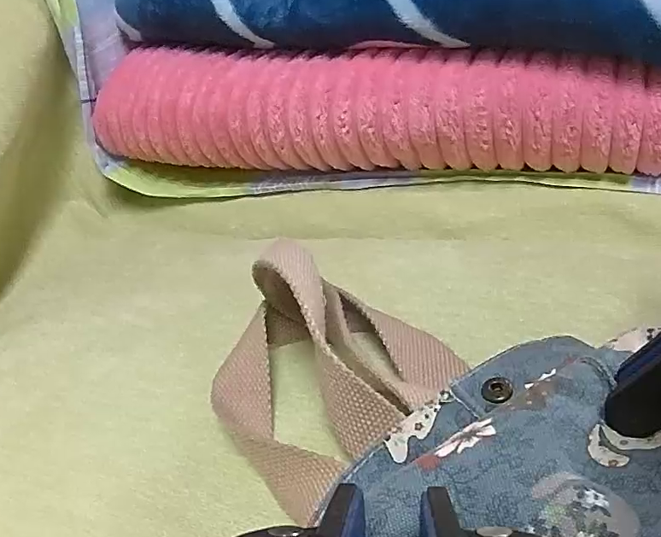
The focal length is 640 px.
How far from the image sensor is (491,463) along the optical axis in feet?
0.569

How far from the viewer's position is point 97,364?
0.359 m

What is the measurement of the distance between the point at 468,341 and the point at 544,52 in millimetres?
187

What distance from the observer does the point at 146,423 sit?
0.993 feet

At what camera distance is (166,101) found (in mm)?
490

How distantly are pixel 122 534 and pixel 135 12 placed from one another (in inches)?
16.99

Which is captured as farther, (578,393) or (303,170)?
(303,170)

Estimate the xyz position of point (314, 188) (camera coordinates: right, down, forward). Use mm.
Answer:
(-12, -60, 473)

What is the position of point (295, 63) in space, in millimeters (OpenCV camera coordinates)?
(-27, -147, 441)

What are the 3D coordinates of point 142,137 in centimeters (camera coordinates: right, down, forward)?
(-15.8, -11.3, 51.4)

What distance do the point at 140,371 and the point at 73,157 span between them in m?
0.295

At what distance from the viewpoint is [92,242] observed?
1.779ft

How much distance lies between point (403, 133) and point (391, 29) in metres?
0.069

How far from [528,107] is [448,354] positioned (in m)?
0.168

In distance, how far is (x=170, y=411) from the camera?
30.4 cm

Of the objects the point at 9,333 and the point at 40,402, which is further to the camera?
the point at 9,333

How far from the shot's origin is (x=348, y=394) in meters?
0.255

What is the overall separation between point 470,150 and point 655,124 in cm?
11.6

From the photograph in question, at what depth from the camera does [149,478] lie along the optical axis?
10.57 inches

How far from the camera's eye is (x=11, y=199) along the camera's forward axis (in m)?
0.500

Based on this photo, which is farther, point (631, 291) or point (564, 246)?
point (564, 246)

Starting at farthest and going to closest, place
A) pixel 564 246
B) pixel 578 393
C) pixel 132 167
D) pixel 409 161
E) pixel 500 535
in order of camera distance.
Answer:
pixel 132 167
pixel 409 161
pixel 564 246
pixel 578 393
pixel 500 535

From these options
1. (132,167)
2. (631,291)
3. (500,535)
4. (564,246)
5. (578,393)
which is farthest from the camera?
(132,167)
